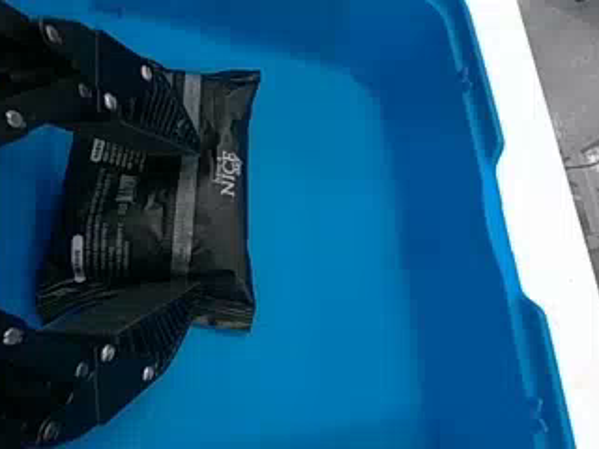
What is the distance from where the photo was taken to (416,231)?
24.7 centimetres

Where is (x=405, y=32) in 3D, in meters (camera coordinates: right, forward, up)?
(0.070, 0.260, 0.126)

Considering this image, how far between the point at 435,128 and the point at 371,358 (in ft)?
0.466

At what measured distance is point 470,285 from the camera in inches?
8.20

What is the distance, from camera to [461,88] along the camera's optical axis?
0.229m

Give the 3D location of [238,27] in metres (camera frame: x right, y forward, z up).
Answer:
(-0.036, 0.248, 0.120)

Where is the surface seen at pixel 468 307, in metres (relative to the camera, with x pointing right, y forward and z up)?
(0.090, 0.208, -0.044)

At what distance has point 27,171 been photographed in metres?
0.188

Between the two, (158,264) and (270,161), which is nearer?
(158,264)

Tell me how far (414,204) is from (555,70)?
2248 mm

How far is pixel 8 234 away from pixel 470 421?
0.755ft

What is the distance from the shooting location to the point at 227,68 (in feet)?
0.816

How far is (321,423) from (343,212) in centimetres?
11.8

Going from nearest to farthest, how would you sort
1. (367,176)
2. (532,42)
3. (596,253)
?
(367,176), (596,253), (532,42)

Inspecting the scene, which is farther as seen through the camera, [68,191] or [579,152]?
[579,152]

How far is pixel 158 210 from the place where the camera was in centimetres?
18.4

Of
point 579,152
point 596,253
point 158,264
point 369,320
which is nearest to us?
point 158,264

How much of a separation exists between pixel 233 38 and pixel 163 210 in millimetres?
130

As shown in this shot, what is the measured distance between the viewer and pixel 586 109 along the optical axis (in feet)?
6.443

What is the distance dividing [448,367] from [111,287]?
17.3cm

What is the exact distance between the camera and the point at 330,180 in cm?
25.3

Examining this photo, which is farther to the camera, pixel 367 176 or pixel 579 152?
pixel 579 152

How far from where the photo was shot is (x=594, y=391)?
0.952ft
